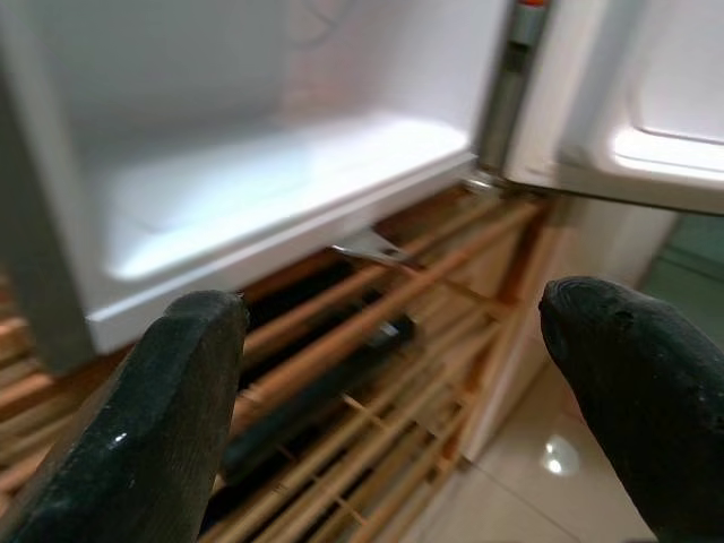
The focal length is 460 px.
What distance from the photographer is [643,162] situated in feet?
1.240

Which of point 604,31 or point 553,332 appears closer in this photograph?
point 553,332

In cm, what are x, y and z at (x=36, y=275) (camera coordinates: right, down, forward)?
(-13.1, 0.4, 18.3)

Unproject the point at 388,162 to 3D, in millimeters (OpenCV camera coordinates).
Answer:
(23, -89, 399)

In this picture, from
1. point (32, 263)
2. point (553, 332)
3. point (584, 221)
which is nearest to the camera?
point (553, 332)

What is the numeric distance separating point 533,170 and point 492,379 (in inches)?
16.54

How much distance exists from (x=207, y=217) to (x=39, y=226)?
11.1cm

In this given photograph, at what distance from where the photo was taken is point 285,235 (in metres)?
0.296

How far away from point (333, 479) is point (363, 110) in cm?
38.4

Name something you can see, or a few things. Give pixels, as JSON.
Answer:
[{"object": "white fridge floor", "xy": [259, 182]}]

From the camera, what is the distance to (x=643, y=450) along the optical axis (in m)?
0.072

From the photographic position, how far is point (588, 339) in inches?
3.28

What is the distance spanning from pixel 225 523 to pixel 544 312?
34.8 centimetres

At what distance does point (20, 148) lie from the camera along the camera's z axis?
0.158 m

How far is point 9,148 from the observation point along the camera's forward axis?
15.6 centimetres

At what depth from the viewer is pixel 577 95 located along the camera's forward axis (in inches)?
15.00

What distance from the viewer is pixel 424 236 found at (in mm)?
387

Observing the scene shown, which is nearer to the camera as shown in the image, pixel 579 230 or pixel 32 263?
pixel 32 263
